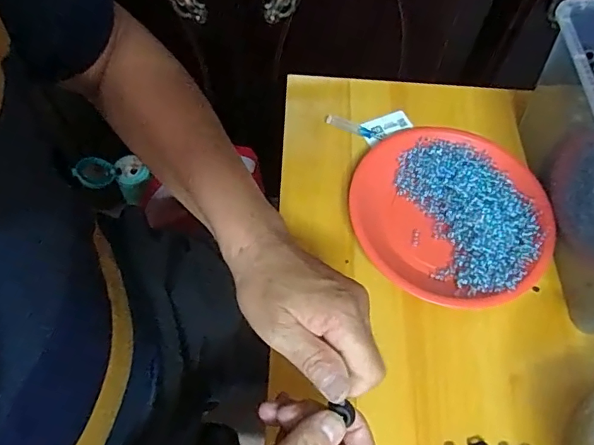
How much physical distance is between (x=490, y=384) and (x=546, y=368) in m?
0.06

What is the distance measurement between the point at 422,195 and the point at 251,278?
241 millimetres

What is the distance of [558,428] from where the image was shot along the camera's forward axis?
408 millimetres

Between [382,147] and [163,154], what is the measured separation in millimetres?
245

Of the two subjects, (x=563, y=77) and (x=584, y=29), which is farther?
(x=563, y=77)

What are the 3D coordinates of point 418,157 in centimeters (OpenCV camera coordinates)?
(12.6, -6.7, 50.7)

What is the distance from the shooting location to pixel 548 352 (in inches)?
17.27

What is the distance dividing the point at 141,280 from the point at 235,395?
15.3 centimetres

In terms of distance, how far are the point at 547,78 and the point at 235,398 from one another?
20.05 inches

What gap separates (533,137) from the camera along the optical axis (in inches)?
24.59

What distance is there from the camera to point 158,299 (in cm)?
47.6

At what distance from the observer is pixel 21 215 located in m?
0.28

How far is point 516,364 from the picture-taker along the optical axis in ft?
1.41

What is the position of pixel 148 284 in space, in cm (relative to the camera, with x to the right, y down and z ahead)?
(-14.4, 6.0, 47.1)

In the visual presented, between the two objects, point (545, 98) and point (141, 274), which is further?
point (545, 98)

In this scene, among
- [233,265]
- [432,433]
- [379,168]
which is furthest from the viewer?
[379,168]

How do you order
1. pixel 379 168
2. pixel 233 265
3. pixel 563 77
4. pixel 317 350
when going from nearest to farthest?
pixel 317 350
pixel 233 265
pixel 379 168
pixel 563 77

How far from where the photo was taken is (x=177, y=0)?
59.5cm

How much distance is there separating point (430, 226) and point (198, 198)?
9.56 inches

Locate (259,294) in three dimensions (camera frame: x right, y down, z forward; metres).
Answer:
(-0.024, 0.047, 0.321)

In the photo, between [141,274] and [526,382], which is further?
[141,274]

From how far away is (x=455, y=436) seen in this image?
401 mm

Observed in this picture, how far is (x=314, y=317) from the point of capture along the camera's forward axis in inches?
12.17
